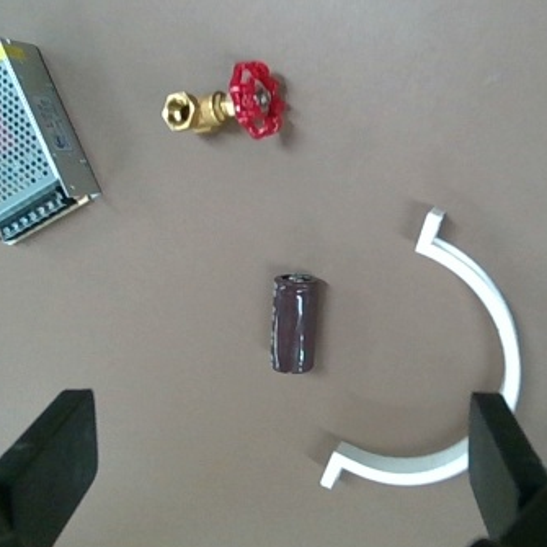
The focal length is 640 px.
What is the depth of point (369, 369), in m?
0.431
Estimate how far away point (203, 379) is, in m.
0.468
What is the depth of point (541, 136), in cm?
38.9
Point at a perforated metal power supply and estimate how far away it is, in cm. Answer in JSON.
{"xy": [10, 159], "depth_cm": 46.0}
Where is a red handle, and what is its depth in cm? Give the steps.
Location: (253, 85)
Opposite edges: (246, 62), (267, 136)
Size in pixels = sqrt((267 - 246)^2 + (136 - 62)^2) = 77 px
Real size: about 4.9 cm
Depth = focal length * real size / size in pixels = 640 * 4.9 / 77 = 40.7 cm
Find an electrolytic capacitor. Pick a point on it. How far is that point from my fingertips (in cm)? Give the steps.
Where the fingertips would meet: pixel (282, 425), depth: about 16.4 cm
Electrolytic capacitor: pixel (296, 293), depth: about 41.7 cm
Ahead = object depth - fingertip depth = 41.7 - 16.4 = 25.3 cm
Right of the fingertips: about -0.7 cm
Down from the fingertips: about 0.8 cm
Total distance = sqrt(ahead^2 + right^2 + down^2) = sqrt(25.3^2 + (-0.7)^2 + 0.8^2) = 25.3 cm
